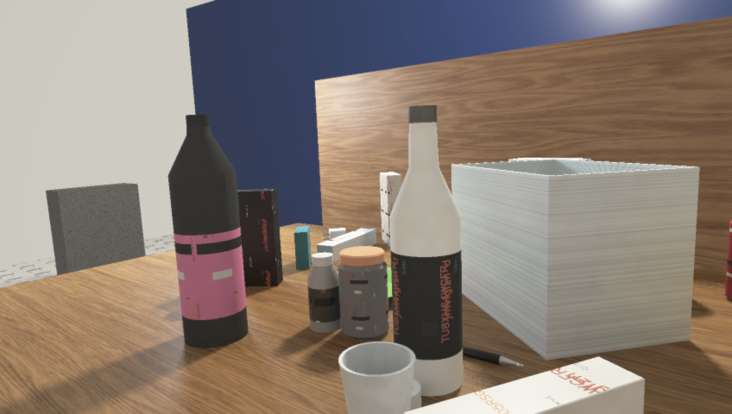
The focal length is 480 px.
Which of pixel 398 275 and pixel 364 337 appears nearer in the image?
pixel 398 275

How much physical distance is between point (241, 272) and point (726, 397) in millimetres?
575

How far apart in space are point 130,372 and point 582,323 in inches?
21.66

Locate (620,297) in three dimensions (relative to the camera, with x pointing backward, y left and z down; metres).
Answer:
(-0.577, -0.308, 0.110)

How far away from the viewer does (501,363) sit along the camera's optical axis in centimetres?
55.7

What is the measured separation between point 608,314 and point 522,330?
4.13 inches

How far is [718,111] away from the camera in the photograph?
954 mm

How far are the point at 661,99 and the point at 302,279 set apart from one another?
84.3 cm

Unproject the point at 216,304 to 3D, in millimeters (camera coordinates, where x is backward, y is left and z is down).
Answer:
(-636, 200, 131)

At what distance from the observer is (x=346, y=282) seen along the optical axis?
2.091 ft

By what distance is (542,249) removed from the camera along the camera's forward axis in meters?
0.561

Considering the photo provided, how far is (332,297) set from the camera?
67.4 centimetres

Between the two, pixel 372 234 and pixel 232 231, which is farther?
pixel 372 234

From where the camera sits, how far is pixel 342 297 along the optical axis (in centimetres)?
64.9

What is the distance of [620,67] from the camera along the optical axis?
1.053m

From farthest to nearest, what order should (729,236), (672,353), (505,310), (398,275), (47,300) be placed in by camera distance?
(47,300)
(729,236)
(505,310)
(672,353)
(398,275)

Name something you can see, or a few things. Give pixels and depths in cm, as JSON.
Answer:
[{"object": "box", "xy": [302, 247], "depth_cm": 101.0}, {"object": "bottle", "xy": [427, 263], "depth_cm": 48.0}]

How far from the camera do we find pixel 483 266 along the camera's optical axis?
72.6cm
